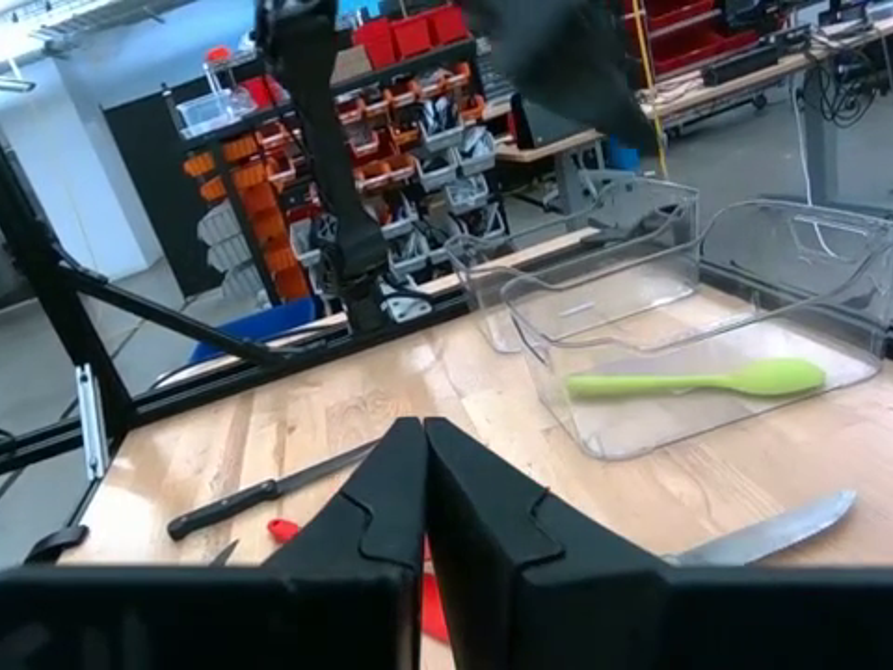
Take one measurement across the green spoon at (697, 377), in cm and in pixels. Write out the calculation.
Physical size ≈ 19.6 cm
Endpoints: (568, 379), (825, 377)
Size in the image = √((825 - 568)² + (379 - 377)²) = 257 px
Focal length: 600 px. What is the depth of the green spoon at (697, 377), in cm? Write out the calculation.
Distance from the camera = focal length · physical size / size in the image = 600 · 19.6 / 257 = 45.8 cm
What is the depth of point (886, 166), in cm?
301.7
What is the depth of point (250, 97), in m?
2.608
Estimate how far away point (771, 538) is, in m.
0.335
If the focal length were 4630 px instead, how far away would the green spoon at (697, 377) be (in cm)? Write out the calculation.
Distance from the camera = focal length · physical size / size in the image = 4630 · 19.6 / 257 = 353.1 cm
